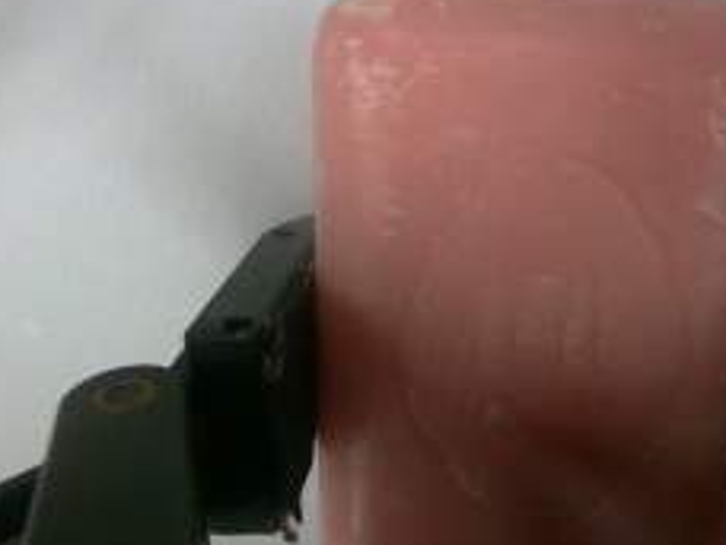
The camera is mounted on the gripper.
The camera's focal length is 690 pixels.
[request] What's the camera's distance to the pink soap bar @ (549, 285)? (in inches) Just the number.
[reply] 2.5
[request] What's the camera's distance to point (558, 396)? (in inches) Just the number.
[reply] 2.6
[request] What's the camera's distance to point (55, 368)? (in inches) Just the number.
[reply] 4.7
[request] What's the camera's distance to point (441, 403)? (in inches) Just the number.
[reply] 2.7
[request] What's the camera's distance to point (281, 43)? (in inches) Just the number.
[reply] 4.0
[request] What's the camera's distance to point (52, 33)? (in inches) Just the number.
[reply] 4.2
